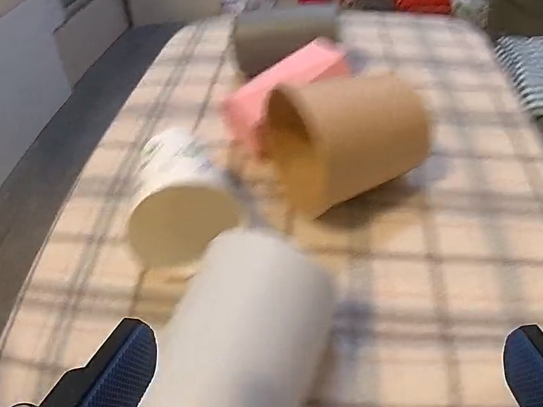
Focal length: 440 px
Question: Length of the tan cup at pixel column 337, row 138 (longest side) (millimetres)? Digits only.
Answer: 112

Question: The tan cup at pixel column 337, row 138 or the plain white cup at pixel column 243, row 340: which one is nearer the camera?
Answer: plain white cup

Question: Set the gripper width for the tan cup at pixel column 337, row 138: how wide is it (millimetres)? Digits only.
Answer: 72

